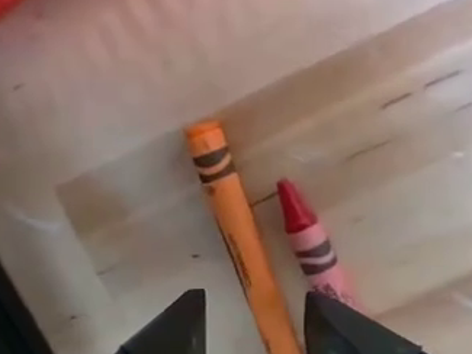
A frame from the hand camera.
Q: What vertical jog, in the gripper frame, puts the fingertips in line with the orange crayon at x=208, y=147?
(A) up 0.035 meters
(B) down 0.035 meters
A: (A) up 0.035 meters
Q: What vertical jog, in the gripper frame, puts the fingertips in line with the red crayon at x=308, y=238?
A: up 0.014 meters
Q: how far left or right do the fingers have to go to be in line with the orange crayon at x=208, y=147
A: left 0.012 meters
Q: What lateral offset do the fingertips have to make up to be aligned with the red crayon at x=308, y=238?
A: right 0.013 meters
